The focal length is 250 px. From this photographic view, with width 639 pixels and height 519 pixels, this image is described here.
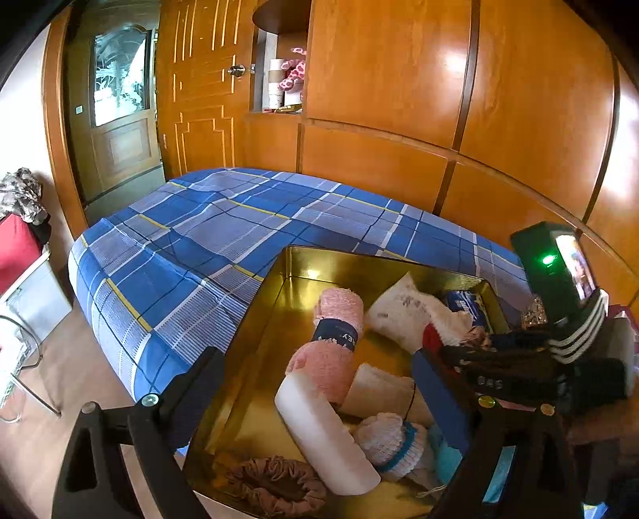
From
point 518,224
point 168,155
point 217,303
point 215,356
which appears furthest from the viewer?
point 168,155

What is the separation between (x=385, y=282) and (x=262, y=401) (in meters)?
0.205

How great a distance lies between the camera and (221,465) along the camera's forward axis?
150mm

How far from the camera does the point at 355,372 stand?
193 mm

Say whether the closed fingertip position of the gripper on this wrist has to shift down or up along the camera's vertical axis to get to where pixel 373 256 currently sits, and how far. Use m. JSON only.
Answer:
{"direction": "up", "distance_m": 0.062}

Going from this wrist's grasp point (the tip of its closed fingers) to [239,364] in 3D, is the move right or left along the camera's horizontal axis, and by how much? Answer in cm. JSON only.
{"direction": "left", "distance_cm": 7.1}

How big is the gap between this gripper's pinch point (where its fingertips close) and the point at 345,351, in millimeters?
79

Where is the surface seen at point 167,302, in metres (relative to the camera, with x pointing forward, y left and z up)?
(0.273, 0.193, -0.030)

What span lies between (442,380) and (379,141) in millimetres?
562

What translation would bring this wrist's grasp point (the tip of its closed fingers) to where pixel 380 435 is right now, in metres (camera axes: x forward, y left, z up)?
(0.007, -0.042, -0.071)

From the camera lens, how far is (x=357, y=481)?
0.109m

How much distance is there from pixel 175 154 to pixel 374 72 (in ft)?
5.074

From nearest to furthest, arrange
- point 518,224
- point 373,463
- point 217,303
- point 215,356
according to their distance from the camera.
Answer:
point 215,356, point 373,463, point 217,303, point 518,224

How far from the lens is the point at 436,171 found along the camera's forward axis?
473 millimetres

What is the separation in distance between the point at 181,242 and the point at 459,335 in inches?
16.37

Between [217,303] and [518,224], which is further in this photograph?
[518,224]

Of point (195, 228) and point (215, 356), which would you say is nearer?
point (215, 356)

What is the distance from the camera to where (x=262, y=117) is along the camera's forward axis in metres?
0.598

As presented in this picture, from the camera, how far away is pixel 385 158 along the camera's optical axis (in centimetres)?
51.7

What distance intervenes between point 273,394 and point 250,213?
35.4 cm

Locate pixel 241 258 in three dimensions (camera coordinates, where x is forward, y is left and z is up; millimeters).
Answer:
(353, 113, 30)

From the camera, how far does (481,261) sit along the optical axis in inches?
15.61

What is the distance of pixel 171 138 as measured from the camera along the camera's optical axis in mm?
1285

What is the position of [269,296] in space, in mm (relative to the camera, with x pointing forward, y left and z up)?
(269, 54, -20)

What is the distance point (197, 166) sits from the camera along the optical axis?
1330 mm

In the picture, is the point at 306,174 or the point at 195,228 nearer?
the point at 195,228

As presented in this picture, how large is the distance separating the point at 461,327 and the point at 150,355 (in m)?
0.324
